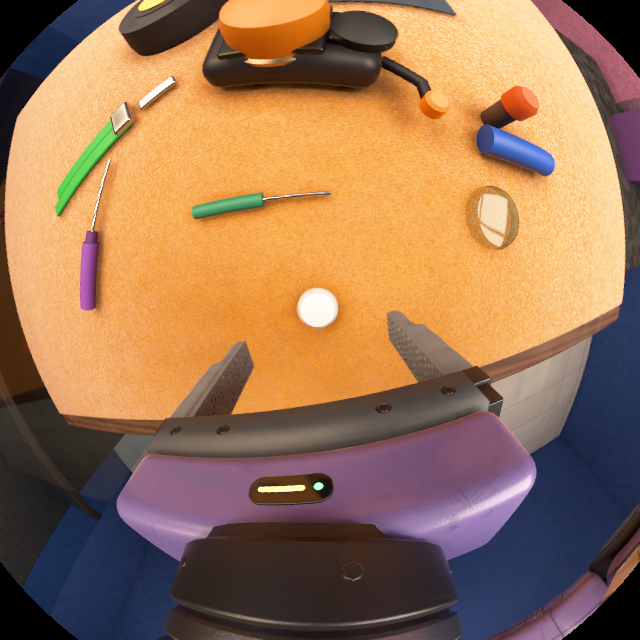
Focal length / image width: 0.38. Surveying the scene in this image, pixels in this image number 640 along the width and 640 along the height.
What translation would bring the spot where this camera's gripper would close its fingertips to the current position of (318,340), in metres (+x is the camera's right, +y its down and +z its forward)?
(0.000, 0.007, 0.094)

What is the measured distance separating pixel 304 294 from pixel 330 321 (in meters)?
0.040

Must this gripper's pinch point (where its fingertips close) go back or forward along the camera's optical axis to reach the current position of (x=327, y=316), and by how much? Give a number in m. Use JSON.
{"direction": "forward", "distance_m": 0.070}

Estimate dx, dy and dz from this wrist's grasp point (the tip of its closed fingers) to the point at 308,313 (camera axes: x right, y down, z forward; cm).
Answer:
(-1.0, -2.3, 6.8)

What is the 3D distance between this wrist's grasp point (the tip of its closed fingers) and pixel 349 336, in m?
0.099

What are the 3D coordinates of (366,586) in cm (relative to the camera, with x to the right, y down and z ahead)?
(0.6, 3.7, 1.8)

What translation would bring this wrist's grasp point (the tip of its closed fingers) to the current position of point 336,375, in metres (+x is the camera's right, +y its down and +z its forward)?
(0.022, 0.052, 0.109)

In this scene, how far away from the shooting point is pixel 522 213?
226mm

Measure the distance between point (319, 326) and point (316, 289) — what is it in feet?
0.130

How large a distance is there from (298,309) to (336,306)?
41 millimetres

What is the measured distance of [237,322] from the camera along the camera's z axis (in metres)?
0.272

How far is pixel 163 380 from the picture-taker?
30.0cm

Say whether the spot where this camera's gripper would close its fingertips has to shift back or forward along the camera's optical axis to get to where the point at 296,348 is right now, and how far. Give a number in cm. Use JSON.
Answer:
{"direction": "forward", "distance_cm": 9.7}

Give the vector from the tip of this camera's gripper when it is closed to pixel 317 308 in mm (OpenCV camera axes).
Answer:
(-1, -28, 66)

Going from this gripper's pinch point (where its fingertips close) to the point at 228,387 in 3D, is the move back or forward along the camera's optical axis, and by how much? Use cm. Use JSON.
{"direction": "back", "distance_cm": 4.8}

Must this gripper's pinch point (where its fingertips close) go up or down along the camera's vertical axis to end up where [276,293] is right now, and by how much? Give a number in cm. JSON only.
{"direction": "up", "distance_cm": 4.6}

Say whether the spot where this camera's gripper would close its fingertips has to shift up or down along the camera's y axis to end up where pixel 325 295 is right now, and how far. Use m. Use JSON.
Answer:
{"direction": "up", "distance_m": 0.042}

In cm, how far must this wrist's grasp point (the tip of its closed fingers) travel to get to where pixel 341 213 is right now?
14.0

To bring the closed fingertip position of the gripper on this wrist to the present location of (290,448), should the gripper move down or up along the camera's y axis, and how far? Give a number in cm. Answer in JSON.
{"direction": "down", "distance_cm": 1.7}

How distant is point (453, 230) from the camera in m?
0.239
